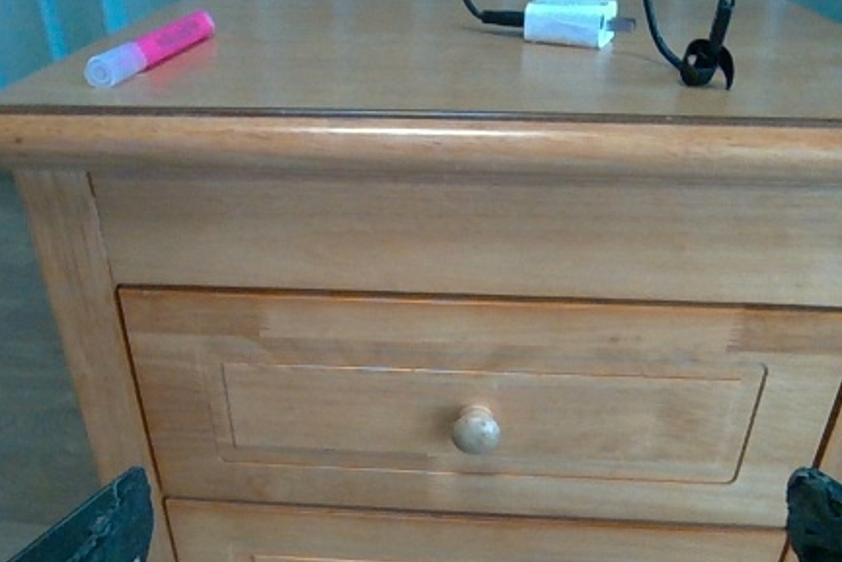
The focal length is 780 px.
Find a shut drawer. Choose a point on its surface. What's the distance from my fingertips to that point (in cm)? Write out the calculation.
Where the fingertips would meet: at (453, 488), depth: about 10.0 cm
Shut drawer: at (480, 410), depth: about 40.5 cm
Ahead = object depth - fingertip depth = 40.5 - 10.0 = 30.5 cm
Right of the fingertips: about 3.8 cm
Down from the fingertips: about 2.8 cm
Distance = sqrt(ahead^2 + right^2 + down^2) = sqrt(30.5^2 + 3.8^2 + 2.8^2) = 30.9 cm
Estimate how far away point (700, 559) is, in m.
0.457
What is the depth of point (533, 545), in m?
0.460
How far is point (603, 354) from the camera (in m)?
0.386
